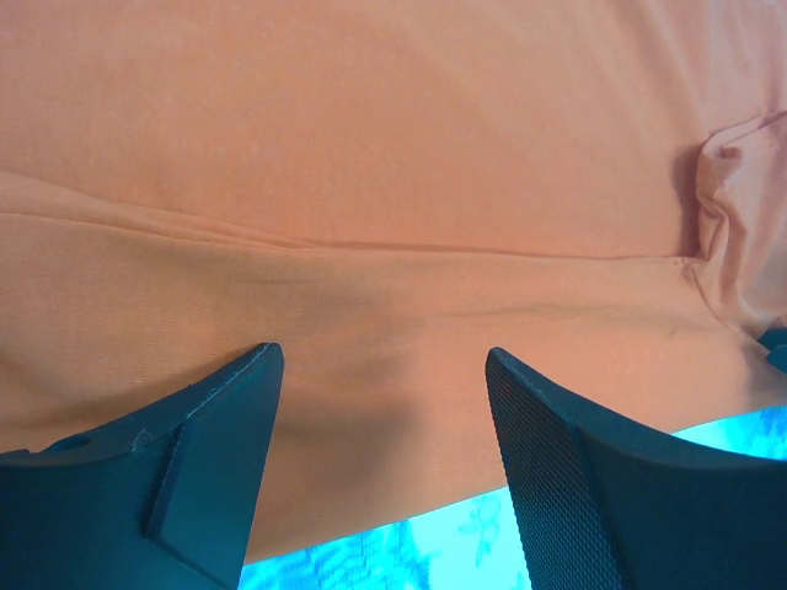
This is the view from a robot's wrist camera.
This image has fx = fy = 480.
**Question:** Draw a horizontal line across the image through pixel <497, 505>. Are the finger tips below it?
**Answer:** no

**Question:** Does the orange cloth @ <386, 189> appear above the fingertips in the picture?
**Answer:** yes

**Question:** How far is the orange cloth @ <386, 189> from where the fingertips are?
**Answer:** 6.2 cm

